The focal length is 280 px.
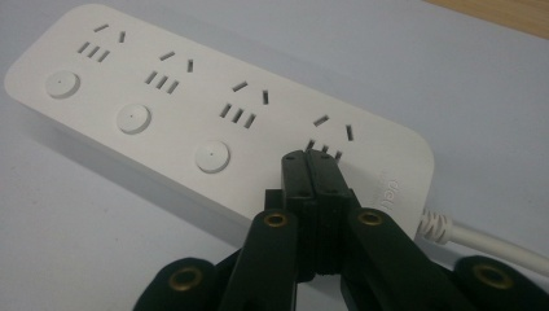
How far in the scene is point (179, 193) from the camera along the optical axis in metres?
0.146

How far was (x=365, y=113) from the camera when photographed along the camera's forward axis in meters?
0.127

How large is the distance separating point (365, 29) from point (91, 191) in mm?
193

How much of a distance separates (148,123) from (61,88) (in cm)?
4.6

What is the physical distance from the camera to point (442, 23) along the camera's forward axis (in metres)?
0.190

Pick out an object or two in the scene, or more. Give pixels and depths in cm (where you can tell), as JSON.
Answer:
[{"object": "white cord", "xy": [486, 241]}, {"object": "strip", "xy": [214, 117], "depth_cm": 12.6}]

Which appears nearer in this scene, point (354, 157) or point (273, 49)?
point (354, 157)

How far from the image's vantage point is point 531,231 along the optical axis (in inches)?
5.57

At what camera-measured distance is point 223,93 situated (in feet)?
0.428

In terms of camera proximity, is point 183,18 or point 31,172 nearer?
point 31,172

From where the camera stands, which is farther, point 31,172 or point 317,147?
point 31,172

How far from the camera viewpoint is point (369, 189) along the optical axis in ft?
0.372

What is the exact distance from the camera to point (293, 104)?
0.421 ft

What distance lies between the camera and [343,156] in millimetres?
119

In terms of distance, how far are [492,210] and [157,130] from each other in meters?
0.171

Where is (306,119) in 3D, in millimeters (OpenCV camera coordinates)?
(14, -16, 125)

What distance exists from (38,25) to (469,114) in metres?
0.282

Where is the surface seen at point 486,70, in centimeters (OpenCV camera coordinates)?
(13.4, -5.3, 17.6)
